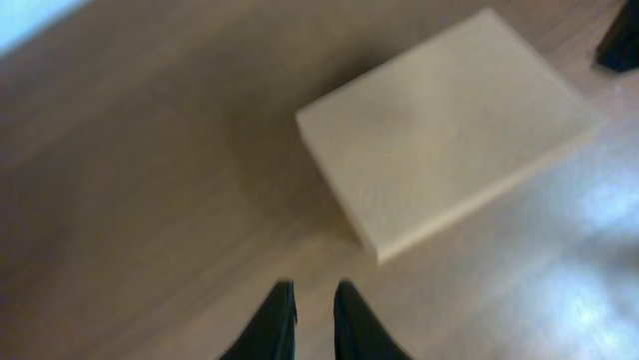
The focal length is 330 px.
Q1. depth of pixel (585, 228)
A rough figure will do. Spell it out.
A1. Three hundred forty-five millimetres.

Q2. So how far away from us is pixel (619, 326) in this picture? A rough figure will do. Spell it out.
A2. Three hundred thirty millimetres.

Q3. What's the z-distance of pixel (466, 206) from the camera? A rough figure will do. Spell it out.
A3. Two hundred twenty-eight millimetres.

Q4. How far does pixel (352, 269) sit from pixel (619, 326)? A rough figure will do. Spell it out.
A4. Two hundred seventy-eight millimetres.

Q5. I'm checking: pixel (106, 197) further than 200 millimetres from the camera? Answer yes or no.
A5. Yes.

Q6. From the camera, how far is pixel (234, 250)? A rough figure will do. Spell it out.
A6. Three hundred fifty-six millimetres.

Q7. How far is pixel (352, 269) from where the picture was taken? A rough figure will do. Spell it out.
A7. Three hundred forty-eight millimetres.

